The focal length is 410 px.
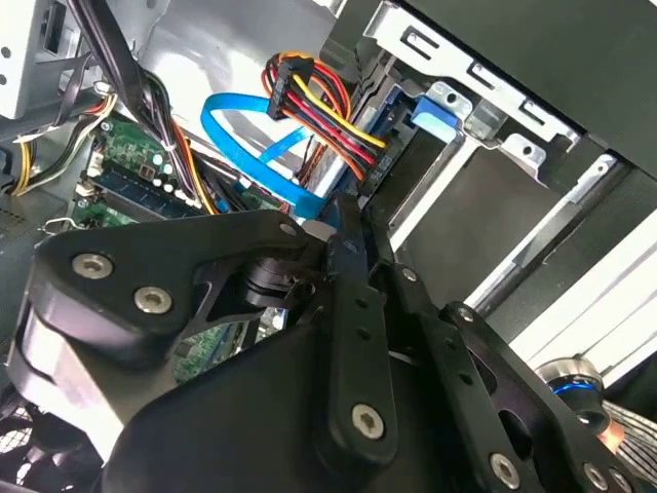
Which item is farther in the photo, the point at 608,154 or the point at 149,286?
the point at 608,154

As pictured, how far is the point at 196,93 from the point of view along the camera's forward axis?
0.300m

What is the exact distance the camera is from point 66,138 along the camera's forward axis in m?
0.311

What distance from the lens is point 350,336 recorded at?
0.260 ft

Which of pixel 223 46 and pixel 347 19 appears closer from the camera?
pixel 347 19

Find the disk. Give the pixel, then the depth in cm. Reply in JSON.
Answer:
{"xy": [437, 114], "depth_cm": 14.5}

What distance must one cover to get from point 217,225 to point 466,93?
0.102 metres

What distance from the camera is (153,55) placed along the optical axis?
28.8cm

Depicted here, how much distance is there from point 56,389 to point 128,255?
0.085 ft

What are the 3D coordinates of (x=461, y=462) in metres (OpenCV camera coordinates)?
(0.022, 0.036, 0.066)

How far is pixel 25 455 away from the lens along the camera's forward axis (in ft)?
0.997

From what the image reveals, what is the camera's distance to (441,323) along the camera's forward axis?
0.329 ft

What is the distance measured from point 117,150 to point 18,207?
89 mm

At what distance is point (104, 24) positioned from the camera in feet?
0.550

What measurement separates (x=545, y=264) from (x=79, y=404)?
0.513 ft

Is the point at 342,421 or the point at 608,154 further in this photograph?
the point at 608,154

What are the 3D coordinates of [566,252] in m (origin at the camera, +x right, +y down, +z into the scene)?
(0.092, 0.003, 0.154)

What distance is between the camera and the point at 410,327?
101 millimetres
